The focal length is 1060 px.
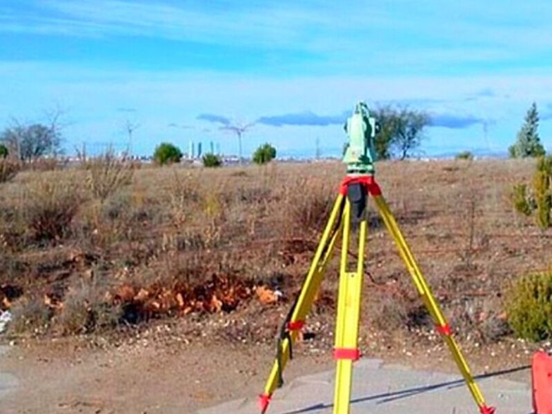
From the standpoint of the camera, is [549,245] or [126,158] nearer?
[549,245]

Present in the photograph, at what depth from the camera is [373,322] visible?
8914 millimetres

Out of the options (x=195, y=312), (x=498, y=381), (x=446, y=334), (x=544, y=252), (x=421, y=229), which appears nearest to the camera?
(x=446, y=334)

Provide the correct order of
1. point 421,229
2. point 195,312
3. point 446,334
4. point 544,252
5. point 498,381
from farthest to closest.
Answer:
1. point 421,229
2. point 544,252
3. point 195,312
4. point 498,381
5. point 446,334

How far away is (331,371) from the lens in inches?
303

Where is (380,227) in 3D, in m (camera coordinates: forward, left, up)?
(14.40, -1.42, -0.28)

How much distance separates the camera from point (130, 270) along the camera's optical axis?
11445mm

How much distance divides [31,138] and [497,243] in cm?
1389

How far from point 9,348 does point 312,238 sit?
5.25m

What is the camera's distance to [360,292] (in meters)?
5.08

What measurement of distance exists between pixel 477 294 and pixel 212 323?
2565mm

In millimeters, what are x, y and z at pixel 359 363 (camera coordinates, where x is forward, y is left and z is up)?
(7949, -628, -1171)

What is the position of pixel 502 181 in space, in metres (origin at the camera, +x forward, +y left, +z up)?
(22.84, -4.88, 0.54)

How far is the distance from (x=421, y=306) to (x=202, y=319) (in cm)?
194

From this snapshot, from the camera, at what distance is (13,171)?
19.6 metres

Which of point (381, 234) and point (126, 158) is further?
point (126, 158)

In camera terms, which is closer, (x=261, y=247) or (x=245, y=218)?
(x=261, y=247)

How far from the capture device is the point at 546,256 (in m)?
12.0

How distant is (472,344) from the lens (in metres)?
8.36

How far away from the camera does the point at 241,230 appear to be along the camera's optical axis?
14.3 meters

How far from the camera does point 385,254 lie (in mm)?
12266

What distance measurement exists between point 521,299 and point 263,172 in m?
18.7

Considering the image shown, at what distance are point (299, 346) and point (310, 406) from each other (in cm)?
169
